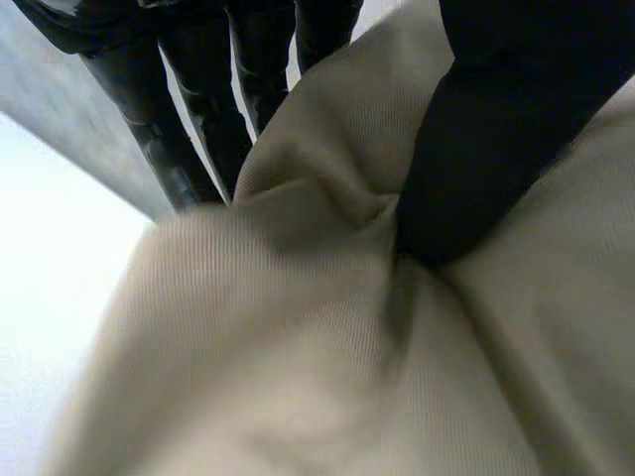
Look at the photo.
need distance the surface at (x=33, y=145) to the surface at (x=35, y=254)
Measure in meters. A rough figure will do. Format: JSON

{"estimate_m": 0.13}

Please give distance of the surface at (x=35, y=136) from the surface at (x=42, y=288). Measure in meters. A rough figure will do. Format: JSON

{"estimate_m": 0.19}

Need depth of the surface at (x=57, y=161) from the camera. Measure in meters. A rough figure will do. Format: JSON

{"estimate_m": 0.48}

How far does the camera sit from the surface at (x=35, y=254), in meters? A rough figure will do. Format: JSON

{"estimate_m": 0.48}

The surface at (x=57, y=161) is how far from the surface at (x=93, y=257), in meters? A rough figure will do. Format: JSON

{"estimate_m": 0.13}

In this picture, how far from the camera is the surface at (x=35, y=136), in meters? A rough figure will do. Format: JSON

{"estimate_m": 0.47}

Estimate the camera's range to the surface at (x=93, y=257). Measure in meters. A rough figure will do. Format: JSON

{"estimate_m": 0.51}

